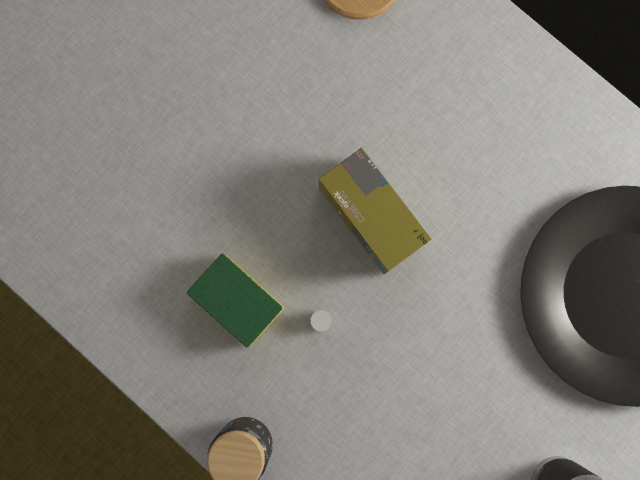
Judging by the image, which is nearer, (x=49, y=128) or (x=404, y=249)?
(x=404, y=249)

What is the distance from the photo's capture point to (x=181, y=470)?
172.8 cm

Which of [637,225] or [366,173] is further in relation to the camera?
[637,225]

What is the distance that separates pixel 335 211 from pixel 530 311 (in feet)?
0.863

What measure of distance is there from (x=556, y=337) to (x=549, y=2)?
0.849 m

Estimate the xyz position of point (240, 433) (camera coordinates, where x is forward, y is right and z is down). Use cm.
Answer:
(78.4, -8.4, 20.6)

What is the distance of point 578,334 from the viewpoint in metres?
0.889

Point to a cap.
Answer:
(321, 321)

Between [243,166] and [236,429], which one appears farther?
[243,166]

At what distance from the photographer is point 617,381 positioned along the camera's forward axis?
0.875 m

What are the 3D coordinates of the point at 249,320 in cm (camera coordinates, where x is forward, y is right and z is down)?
(86.3, -8.2, 9.4)

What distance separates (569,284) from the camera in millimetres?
895

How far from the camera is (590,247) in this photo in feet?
2.950

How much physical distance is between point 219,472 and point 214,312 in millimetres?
183

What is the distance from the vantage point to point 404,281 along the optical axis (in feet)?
2.956

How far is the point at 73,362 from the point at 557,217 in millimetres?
1269

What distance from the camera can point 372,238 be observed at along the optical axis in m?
0.836

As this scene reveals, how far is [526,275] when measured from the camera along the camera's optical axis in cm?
88.3

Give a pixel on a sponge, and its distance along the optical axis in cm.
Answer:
(235,300), 86.5 cm
